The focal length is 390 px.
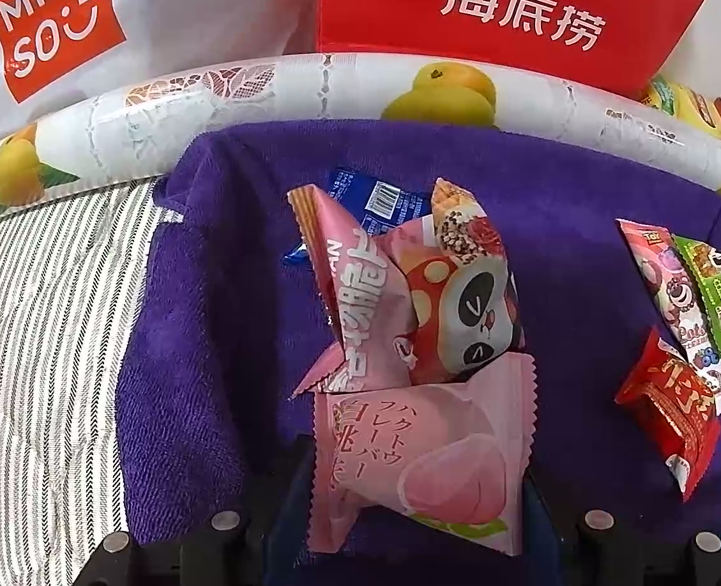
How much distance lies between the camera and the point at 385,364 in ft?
0.373

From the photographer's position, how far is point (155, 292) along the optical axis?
12.5cm

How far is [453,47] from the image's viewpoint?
193mm

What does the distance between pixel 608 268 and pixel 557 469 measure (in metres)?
0.113

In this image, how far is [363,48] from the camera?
198 millimetres

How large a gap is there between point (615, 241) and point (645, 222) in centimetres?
3.5

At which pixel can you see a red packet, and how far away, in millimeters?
(674,411), 120 millimeters

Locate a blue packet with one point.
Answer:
[380, 199]

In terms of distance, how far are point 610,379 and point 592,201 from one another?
0.106 m

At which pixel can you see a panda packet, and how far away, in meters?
[470, 308], 0.111 meters

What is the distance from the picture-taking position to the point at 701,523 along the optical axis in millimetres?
97

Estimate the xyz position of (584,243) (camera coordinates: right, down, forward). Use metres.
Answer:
(0.120, -0.030, 0.188)

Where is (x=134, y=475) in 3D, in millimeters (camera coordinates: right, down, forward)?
(-69, 50, 92)

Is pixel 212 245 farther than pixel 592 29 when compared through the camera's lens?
No

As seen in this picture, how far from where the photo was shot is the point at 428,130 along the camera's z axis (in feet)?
0.577

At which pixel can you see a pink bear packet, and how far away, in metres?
(667,282), 0.162 metres

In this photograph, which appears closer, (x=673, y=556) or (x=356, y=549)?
(x=673, y=556)

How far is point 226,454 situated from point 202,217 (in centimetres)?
8.6

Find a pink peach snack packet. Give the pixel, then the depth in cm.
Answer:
(418,462), 8.9 cm

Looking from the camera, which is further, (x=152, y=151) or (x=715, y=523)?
(x=152, y=151)

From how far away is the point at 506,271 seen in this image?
116mm

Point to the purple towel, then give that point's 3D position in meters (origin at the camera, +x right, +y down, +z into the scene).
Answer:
(214, 347), at (-0.048, 0.016, 0.121)

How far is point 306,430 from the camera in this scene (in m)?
0.134
